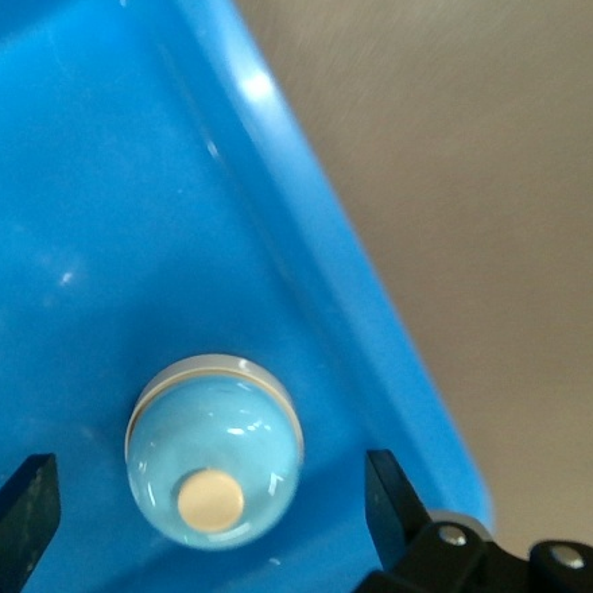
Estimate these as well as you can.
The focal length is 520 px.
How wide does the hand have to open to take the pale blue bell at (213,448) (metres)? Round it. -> 0.06 m
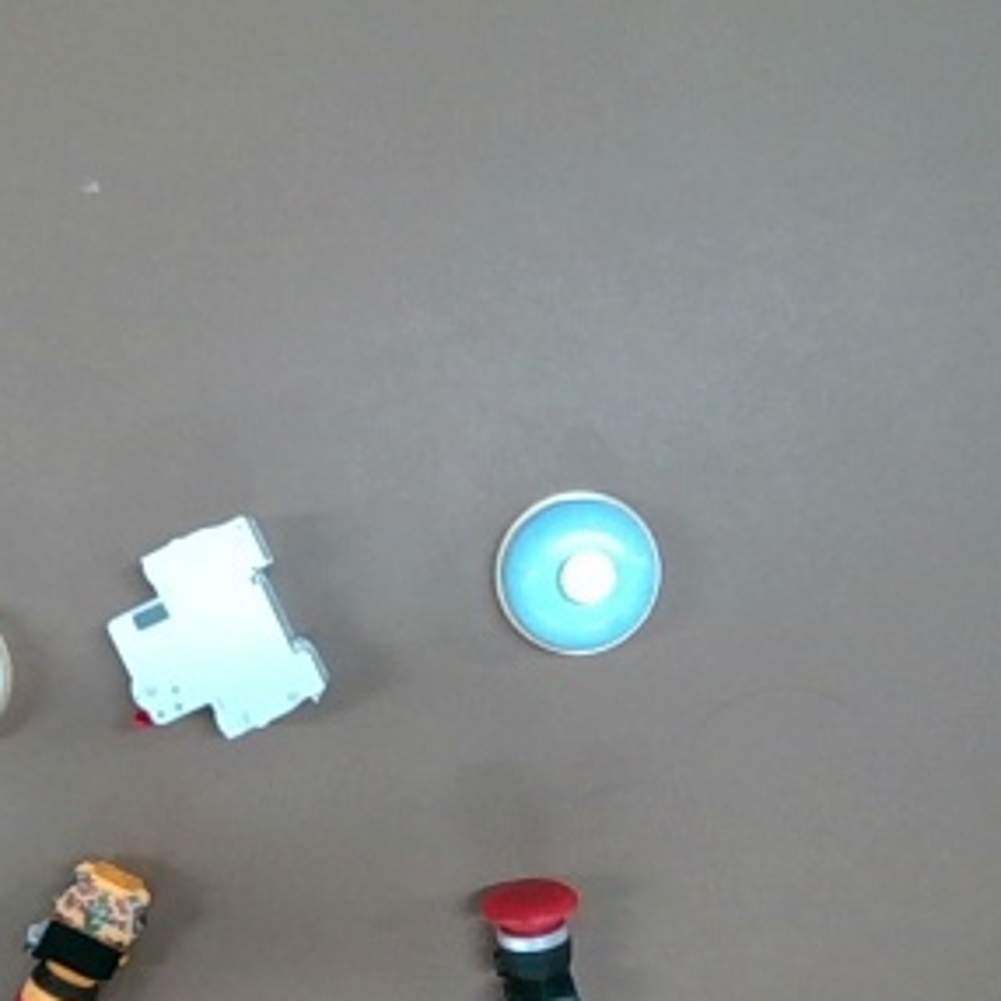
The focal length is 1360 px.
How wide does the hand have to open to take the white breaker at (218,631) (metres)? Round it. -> 0.06 m
